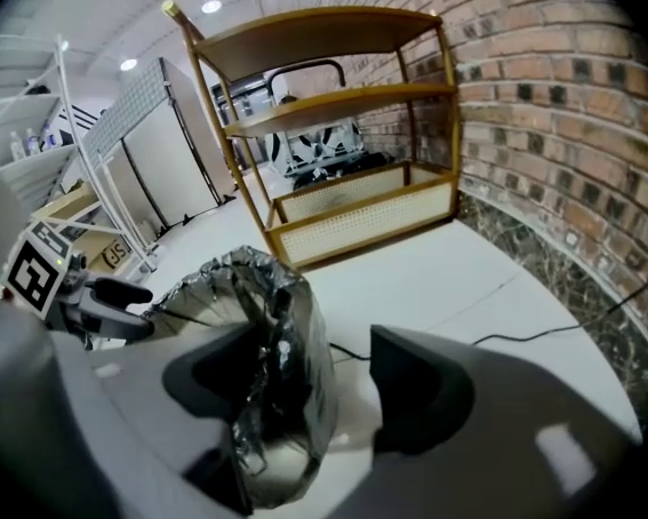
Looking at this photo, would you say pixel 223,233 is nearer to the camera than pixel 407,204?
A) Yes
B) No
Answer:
B
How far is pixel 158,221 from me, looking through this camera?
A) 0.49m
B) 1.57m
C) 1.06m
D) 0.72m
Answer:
B
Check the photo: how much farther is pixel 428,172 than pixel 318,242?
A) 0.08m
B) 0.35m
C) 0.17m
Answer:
A
